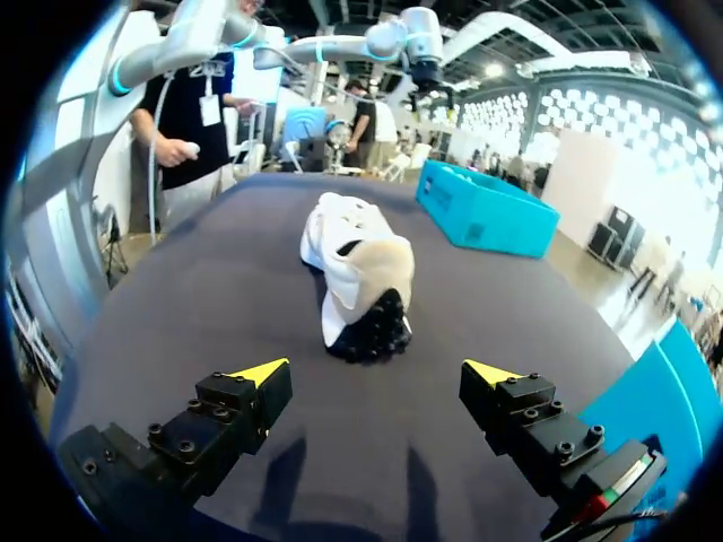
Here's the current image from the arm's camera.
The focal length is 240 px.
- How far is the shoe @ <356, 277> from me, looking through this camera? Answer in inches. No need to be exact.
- 8 inches
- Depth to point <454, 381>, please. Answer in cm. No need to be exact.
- 22 centimeters
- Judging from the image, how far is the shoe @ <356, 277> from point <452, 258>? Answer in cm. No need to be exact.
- 31 centimeters
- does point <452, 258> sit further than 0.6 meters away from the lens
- Nope
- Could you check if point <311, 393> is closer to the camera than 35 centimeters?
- Yep
